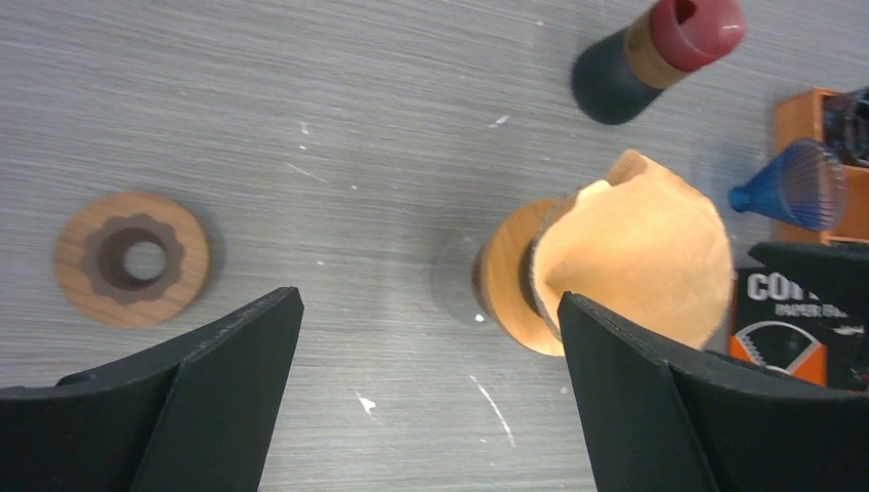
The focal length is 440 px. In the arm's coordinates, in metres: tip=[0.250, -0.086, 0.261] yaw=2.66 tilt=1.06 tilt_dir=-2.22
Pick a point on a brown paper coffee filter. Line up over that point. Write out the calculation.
Brown paper coffee filter: pixel (631, 250)
Going straight down, the gripper lands at: (348, 312)
Gap right in the image ≈ 0.132 m
Gap up in the image ≈ 0.031 m
Image right, in the arm's axes = (cos(yaw), sin(yaw)) = (cos(2.66), sin(2.66)) = (-0.886, 0.463)
Image up, in the arm's axes = (-sin(yaw), cos(yaw)) = (-0.463, -0.886)
Move = gap right × image right + gap up × image up = 0.132 × (-0.886, 0.463) + 0.031 × (-0.463, -0.886) = (-0.131, 0.034) m
Target = tip + move = (0.250, -0.086) + (-0.131, 0.034) = (0.119, -0.052) m
Distance to move = √((-0.131)² + 0.034²) = 0.135 m
Lined up before moving (within 0.02 m)? 0.135 ≥ 0.02, so no
